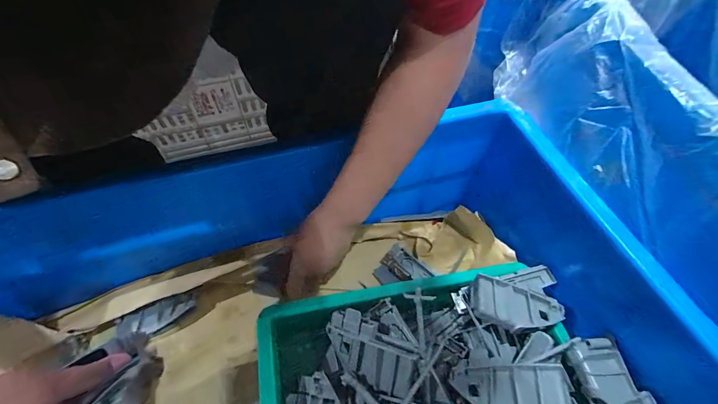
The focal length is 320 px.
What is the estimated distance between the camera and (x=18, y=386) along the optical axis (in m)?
0.238

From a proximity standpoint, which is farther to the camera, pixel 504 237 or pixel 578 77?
pixel 504 237

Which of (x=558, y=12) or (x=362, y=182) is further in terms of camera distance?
(x=558, y=12)

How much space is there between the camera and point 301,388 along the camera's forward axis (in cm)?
31.0

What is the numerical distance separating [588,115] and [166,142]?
67.4cm

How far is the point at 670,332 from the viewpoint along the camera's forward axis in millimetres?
272

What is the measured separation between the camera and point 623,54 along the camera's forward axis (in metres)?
0.319

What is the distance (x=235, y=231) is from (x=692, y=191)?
529 millimetres

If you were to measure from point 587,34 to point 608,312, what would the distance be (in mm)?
303

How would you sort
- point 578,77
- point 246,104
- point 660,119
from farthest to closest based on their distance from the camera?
point 246,104 > point 578,77 > point 660,119

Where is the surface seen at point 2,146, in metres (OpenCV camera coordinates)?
(-0.230, -0.036, 0.204)

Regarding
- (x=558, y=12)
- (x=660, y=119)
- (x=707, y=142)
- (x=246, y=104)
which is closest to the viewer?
(x=707, y=142)

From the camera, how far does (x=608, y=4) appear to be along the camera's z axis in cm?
35.3

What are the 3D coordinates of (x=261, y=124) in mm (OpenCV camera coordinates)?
(-199, -158, 644)

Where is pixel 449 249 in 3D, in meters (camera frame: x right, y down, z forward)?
(0.142, 0.074, 0.496)

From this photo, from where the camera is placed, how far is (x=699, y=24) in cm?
51.1

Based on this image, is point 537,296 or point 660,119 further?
point 537,296

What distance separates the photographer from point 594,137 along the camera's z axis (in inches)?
13.50

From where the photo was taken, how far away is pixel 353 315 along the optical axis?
330mm

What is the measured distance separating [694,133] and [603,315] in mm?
194

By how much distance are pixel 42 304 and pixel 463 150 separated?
2.088ft

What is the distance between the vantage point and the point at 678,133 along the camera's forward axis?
0.278 meters

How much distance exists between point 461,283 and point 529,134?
7.88 inches
